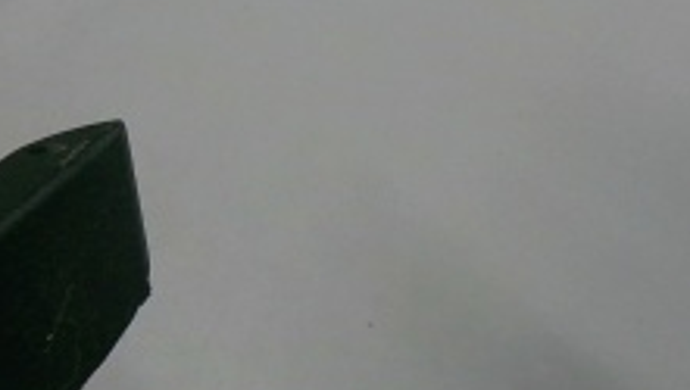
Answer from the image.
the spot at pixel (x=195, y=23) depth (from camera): 250 mm.
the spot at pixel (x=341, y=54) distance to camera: 224 mm.
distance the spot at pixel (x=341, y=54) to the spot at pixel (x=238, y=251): 78 mm.
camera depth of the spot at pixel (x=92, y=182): 82 mm.
